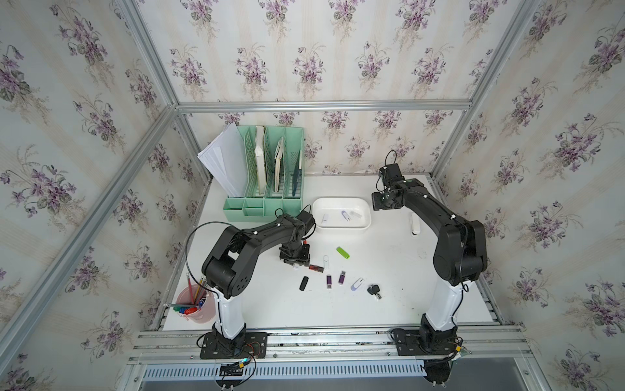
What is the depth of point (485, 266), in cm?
52.5
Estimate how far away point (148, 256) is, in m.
0.830
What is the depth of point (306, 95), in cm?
96.9
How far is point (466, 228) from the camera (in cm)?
53.9
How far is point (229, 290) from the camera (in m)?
0.493
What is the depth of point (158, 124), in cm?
84.8
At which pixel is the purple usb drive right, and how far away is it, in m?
(341, 282), 0.880 m
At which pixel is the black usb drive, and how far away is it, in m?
(304, 282), 0.874 m
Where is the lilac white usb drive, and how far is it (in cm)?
(355, 285), 86.7 cm
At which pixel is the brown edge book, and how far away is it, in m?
(280, 150), 1.027 m
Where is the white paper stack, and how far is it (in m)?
(226, 157), 0.970 m
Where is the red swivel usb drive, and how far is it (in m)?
(315, 268), 0.907 m
